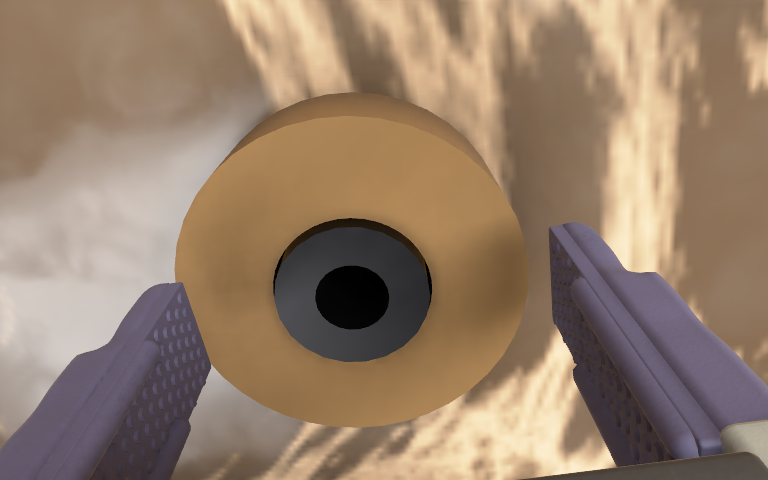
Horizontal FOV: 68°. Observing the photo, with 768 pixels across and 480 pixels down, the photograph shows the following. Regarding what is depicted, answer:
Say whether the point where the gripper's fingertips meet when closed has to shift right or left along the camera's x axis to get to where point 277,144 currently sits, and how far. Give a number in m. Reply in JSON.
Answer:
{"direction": "left", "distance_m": 0.025}

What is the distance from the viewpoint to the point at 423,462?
0.248 metres

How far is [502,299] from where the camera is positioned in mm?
174

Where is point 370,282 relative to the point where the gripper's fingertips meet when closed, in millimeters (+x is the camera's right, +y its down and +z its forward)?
(-1, -1, 45)

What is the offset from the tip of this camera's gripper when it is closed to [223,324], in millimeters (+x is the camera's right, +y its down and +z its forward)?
(-46, 10, 24)

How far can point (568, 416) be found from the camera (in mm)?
238

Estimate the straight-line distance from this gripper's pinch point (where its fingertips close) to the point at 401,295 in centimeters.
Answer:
1.8

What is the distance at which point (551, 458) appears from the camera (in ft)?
0.812

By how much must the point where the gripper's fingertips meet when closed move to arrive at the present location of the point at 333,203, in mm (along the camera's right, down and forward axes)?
(-11, -26, 8)

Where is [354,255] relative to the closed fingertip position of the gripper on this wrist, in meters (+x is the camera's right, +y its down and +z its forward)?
(-0.005, -0.012, 0.010)

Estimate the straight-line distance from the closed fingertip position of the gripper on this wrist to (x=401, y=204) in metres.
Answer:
0.028

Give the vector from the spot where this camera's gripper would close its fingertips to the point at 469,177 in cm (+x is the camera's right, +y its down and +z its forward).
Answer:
(2.7, -3.3, 0.5)

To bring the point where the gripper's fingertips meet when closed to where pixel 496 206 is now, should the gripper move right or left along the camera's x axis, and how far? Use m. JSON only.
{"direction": "right", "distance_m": 0.035}

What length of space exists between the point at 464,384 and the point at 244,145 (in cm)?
10.2

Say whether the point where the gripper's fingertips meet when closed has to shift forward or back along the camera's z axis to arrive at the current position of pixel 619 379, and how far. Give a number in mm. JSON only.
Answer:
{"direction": "back", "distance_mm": 47}

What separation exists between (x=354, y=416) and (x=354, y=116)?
0.101 metres

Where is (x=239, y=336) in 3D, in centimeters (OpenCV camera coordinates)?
(-4.5, 3.0, 17.8)

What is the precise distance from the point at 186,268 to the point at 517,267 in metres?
0.098

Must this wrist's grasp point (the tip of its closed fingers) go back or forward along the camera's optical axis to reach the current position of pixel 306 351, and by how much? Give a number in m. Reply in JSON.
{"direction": "forward", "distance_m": 0.028}

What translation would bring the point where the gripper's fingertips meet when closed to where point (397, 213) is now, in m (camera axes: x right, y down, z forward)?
(0.007, -0.024, 0.009)
